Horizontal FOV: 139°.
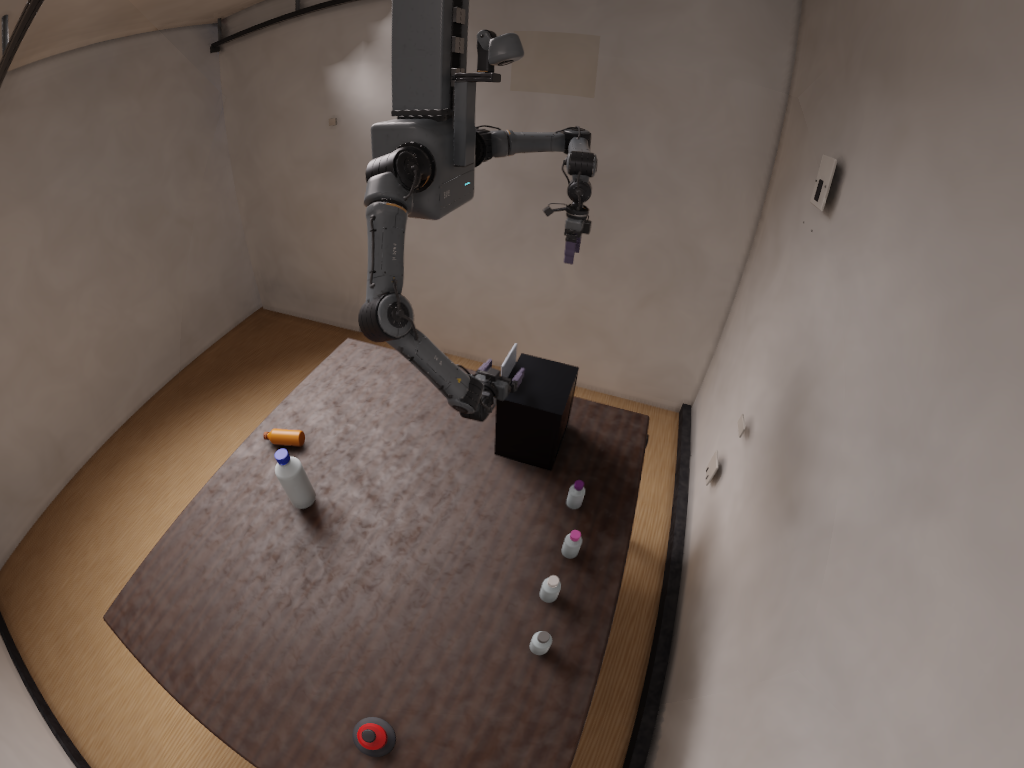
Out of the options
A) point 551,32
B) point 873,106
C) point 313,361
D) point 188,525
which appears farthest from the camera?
point 313,361

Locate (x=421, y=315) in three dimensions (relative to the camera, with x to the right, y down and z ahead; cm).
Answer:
(-64.0, -48.4, 292.2)

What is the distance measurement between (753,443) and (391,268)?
1.345m

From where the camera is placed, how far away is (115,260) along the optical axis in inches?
75.39

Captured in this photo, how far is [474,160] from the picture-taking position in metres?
1.135

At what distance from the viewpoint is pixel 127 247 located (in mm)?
1982

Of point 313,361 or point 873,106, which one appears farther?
point 313,361

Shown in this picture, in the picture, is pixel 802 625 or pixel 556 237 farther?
pixel 556 237

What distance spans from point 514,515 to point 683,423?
165.8 cm

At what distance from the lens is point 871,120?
692 millimetres

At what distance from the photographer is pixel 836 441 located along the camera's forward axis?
0.804 m

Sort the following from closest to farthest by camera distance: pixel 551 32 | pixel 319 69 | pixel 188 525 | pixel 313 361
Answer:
1. pixel 188 525
2. pixel 551 32
3. pixel 319 69
4. pixel 313 361

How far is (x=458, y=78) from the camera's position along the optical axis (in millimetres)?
865

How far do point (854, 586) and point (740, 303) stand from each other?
1702 mm

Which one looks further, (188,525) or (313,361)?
(313,361)

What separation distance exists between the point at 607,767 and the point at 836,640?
1175mm

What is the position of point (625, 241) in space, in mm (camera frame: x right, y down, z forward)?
(611, -767, 2137)

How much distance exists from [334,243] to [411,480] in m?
2.198

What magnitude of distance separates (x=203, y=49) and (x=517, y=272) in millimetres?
3047

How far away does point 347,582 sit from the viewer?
1018 millimetres

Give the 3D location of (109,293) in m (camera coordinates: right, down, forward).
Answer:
(-2.783, -0.626, 1.938)

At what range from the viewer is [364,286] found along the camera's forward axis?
115.28 inches

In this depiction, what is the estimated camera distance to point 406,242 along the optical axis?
8.484 feet
